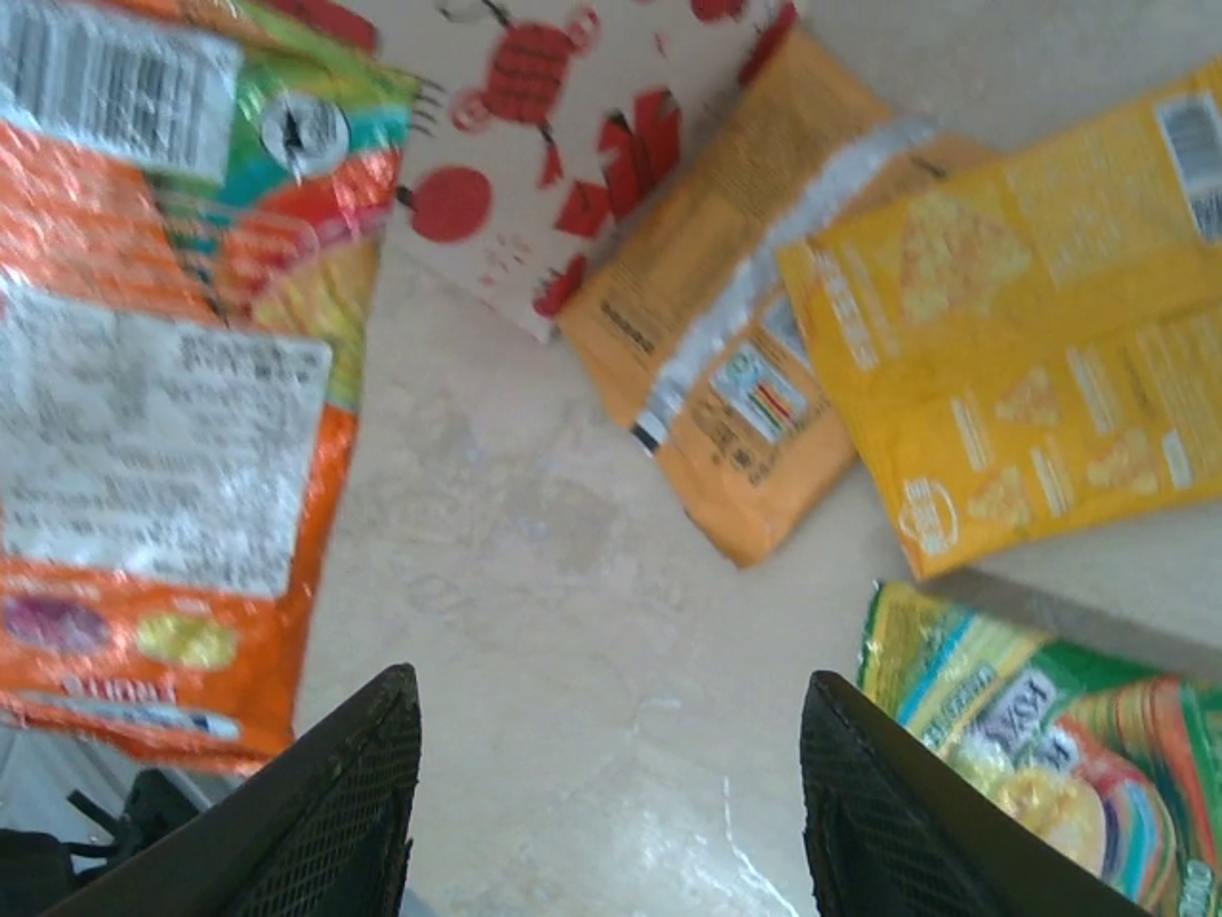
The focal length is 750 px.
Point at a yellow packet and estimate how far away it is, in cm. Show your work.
Position in the image: (1033, 363)
Endpoints: (995, 161), (1144, 511)
Apparent size = sqrt((1144 - 995)^2 + (511 - 161)^2) = 380 px
Physical size ≈ 12.2 cm
Distance = focal length * physical size / apparent size = 750 * 12.2 / 380 = 24.1 cm
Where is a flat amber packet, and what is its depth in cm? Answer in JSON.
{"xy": [745, 363], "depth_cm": 30.6}
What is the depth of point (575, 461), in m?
0.371
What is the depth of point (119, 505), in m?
0.129
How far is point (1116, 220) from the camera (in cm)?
23.3
